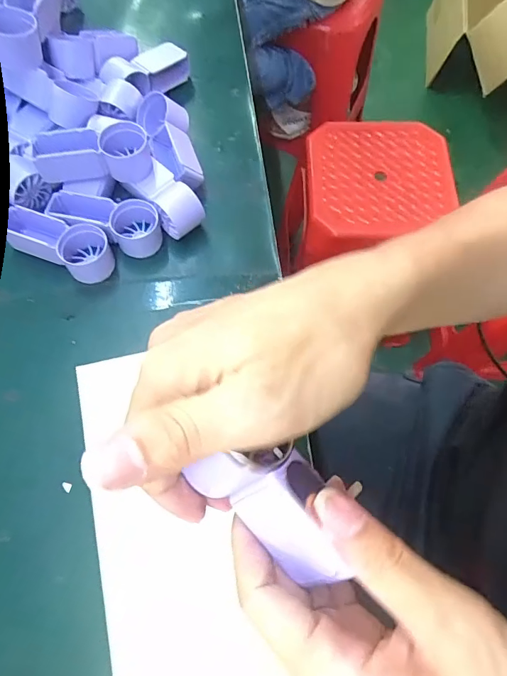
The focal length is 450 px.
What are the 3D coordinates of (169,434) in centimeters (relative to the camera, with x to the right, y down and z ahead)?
(-2.8, 3.2, 15.0)

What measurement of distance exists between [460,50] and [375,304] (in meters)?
1.666

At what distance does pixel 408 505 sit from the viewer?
1.449 ft

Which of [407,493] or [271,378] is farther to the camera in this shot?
[407,493]

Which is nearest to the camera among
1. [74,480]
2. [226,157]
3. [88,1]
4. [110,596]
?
[110,596]

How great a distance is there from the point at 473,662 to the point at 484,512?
21.5cm

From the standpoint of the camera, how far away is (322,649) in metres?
0.166

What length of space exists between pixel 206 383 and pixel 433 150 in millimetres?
870

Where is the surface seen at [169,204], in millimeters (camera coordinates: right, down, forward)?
(-71, -113, 378)

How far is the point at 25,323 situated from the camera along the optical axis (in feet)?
1.205

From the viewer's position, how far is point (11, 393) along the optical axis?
0.348 meters

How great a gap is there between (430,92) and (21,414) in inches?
70.60

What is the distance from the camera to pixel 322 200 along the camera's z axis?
32.54 inches

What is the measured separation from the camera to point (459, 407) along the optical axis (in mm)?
462

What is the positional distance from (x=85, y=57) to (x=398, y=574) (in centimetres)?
49.8

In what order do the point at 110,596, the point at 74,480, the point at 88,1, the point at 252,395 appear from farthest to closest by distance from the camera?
the point at 88,1, the point at 74,480, the point at 110,596, the point at 252,395

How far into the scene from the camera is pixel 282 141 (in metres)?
1.322

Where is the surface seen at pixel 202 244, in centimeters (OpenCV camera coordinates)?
(-4.6, -8.4, 40.5)

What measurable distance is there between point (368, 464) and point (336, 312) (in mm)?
340

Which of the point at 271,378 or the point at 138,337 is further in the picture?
the point at 138,337

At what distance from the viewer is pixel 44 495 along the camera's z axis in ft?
1.046

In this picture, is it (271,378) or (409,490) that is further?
(409,490)

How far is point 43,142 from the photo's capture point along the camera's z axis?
0.370 metres
